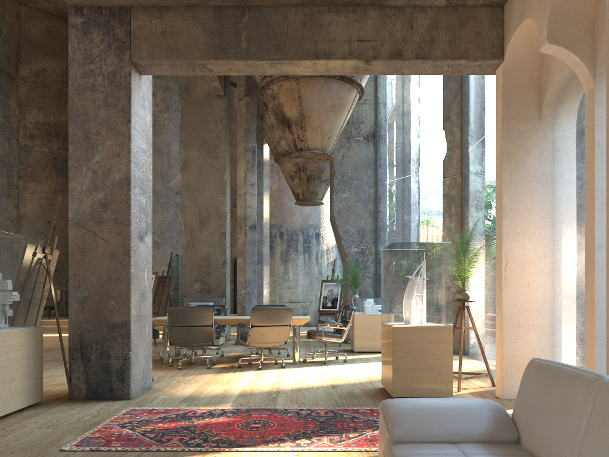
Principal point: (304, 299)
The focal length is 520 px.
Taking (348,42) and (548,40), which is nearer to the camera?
(548,40)

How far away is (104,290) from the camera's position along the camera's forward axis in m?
5.12

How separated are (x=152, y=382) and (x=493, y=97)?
1156cm

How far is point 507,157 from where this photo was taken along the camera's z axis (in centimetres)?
517

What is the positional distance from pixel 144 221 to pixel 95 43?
1.77 meters

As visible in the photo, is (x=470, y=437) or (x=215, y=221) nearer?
(x=470, y=437)

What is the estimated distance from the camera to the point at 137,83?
5320mm

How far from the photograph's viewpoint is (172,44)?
511cm

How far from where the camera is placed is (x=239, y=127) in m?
11.3

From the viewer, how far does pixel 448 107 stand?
9510 mm

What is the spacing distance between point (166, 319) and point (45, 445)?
428cm

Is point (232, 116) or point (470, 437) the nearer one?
point (470, 437)

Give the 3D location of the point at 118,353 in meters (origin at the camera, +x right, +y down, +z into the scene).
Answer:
(-1.83, 0.53, 5.12)

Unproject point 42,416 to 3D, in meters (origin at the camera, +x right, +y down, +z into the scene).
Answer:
(-2.21, 0.99, 4.41)

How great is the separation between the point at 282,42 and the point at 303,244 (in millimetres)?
13523

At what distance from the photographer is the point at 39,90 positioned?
1914 cm

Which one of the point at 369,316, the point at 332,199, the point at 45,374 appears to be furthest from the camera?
the point at 332,199

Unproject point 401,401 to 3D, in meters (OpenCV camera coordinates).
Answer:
(0.45, 0.48, 2.45)

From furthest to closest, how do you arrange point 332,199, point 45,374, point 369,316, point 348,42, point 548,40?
point 332,199 → point 369,316 → point 45,374 → point 348,42 → point 548,40

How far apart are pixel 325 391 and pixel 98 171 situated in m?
3.20

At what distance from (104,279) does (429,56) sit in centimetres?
386

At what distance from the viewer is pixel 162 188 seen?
18.9m

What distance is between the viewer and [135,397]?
525 cm
